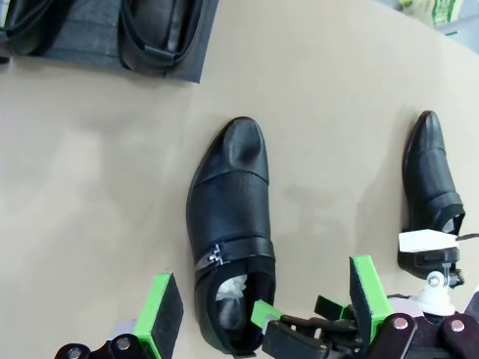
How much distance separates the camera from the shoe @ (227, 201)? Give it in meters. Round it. I'd say 0.39 m.
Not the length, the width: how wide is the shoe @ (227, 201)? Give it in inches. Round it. 4 in wide.
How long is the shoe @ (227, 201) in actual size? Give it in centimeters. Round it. I'd put the shoe @ (227, 201) at 26 cm.
